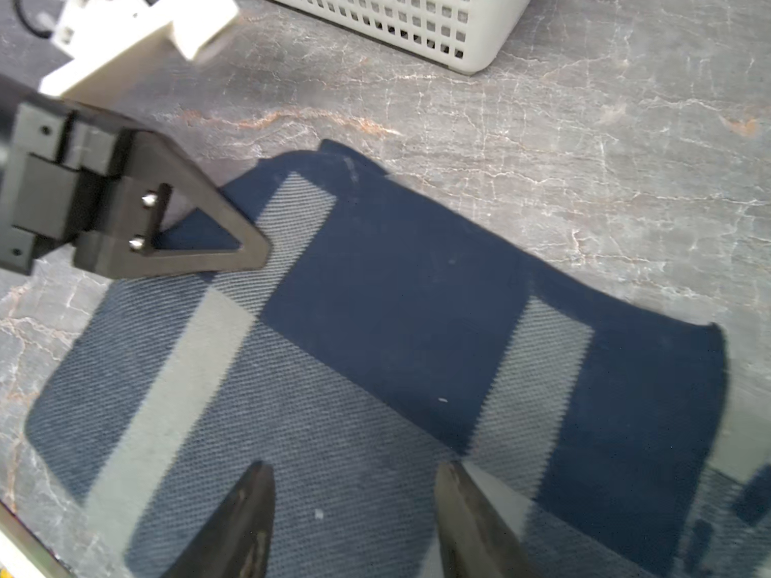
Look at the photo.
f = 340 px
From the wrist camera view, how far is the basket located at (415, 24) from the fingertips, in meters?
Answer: 0.274 m.
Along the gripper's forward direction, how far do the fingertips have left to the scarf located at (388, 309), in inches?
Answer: 4.3 in.
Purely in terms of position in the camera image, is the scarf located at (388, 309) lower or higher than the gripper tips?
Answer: Higher.
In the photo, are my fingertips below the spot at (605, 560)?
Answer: No.
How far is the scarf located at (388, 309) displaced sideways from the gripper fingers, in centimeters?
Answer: Right: 2.2 cm.
